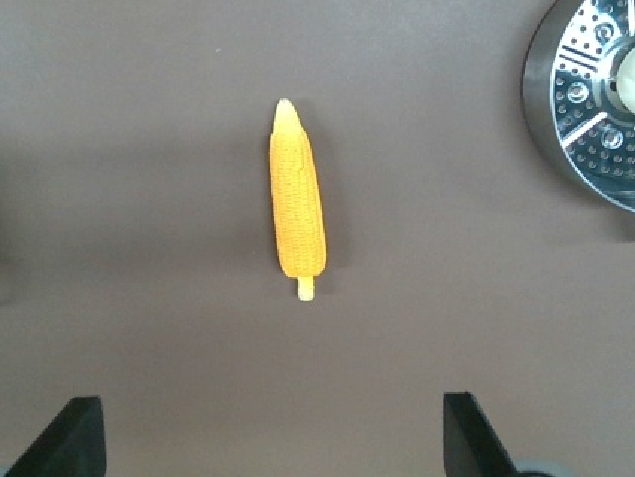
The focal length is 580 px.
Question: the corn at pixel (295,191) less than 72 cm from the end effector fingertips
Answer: yes

